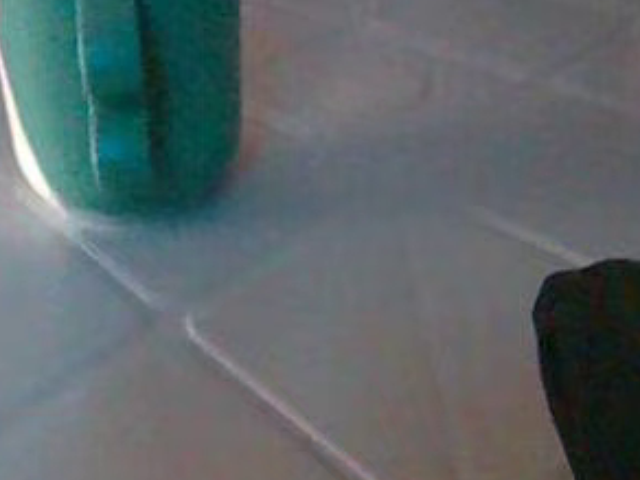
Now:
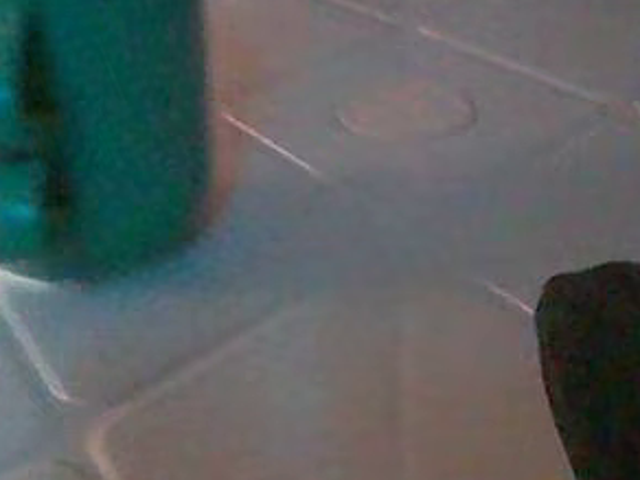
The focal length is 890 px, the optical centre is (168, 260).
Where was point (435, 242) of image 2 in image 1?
[418, 180]
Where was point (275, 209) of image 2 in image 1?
[284, 163]
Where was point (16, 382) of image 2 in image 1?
[111, 293]
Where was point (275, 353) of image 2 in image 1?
[313, 260]
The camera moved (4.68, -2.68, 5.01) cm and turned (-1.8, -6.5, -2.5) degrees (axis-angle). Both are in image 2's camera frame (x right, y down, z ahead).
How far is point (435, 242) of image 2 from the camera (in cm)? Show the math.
In image 1: (418, 180)
Lens distortion: small
With the camera's turn undone = (418, 180) rotated by (1.8, 6.5, 2.5) degrees = (536, 162)
Parallax in x = 536 - 435 = 101 px
Pixels from centre = 536 - 168 = 368 px
Depth = (focal length * move right - pixels from centre * move ahead) / parallax = (890 * 4.68 - 368 * 5.01) / 101 = (4165.2 - 1843.68) / 101 = 2321.52 / 101 = 23.0 cm
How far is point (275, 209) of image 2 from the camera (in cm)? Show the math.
In image 1: (284, 163)
Lens distortion: small
With the camera's turn undone = (284, 163) rotated by (1.8, 6.5, 2.5) degrees = (394, 140)
Parallax in x = 394 - 275 = 119 px
Pixels from centre = 394 - 168 = 226 px
Depth = (focal length * move right - pixels from centre * move ahead) / parallax = (890 * 4.68 - 226 * 5.01) / 119 = (4165.2 - 1132.26) / 119 = 3032.94 / 119 = 25.5 cm
